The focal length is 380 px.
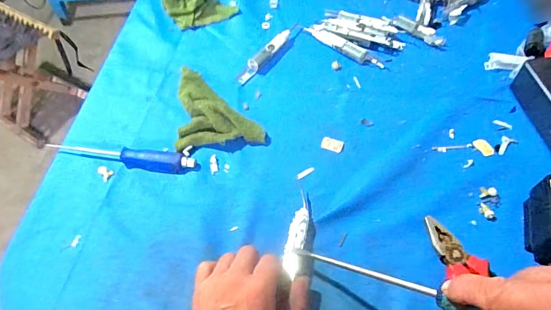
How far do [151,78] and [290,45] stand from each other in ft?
0.700

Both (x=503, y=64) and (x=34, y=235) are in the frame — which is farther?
(x=503, y=64)

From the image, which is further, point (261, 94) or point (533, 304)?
point (261, 94)

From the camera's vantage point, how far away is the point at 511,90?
20.37 inches

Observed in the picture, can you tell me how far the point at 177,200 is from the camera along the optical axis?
1.437 ft

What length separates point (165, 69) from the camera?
0.569 metres

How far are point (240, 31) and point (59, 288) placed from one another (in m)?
0.438

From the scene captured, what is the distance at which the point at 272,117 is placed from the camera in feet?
1.678

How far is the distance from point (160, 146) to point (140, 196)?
0.071 meters

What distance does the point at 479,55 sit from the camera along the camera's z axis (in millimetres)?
563

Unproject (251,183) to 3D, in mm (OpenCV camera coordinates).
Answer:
(-28, 34, 449)

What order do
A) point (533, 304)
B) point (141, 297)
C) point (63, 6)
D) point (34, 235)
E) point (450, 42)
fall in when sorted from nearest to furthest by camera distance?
point (533, 304) < point (141, 297) < point (34, 235) < point (450, 42) < point (63, 6)

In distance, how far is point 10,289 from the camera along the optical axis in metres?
0.379

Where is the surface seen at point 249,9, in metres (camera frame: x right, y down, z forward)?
(-0.043, -0.246, 0.646)

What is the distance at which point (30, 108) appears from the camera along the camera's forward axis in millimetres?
1318

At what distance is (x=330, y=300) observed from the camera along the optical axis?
0.367m

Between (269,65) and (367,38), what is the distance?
155 millimetres

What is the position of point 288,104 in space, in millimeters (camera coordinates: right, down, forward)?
(18, -69, 526)

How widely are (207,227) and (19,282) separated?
19.0 cm

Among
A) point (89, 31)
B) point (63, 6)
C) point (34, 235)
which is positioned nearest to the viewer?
point (34, 235)

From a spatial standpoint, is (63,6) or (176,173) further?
(63,6)

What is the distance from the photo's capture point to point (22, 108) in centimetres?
130.0

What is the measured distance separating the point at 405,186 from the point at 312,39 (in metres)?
0.279
